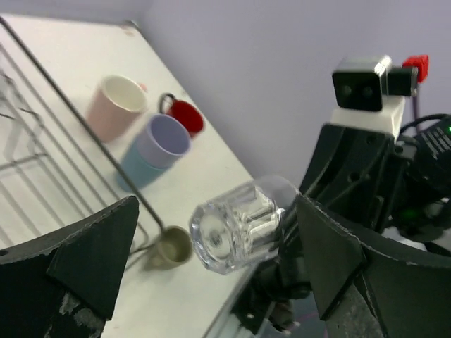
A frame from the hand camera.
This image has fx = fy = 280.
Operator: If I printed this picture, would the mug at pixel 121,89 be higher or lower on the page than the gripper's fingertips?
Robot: In the picture, the mug at pixel 121,89 appears higher than the gripper's fingertips.
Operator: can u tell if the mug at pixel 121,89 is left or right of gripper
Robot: Left, judging by the image.
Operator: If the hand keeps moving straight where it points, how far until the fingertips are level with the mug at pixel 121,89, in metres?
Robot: 0.365 m along the approach axis.
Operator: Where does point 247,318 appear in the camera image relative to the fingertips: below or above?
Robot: In the camera image, point 247,318 is below the fingertips.
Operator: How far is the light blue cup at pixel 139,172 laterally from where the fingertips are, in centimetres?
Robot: Roughly 13.9 cm to the left for the light blue cup at pixel 139,172.
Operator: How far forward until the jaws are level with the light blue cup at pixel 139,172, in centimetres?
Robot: About 22.1 cm.
